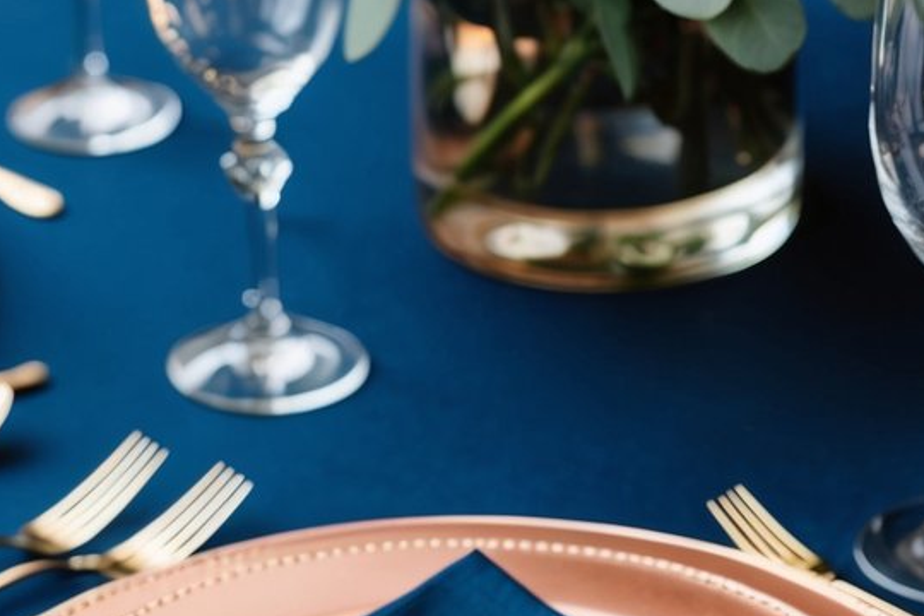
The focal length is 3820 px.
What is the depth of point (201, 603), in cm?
117.8
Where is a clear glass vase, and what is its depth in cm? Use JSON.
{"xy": [591, 146], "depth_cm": 138.4}
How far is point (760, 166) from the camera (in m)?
1.41
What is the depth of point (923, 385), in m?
1.34
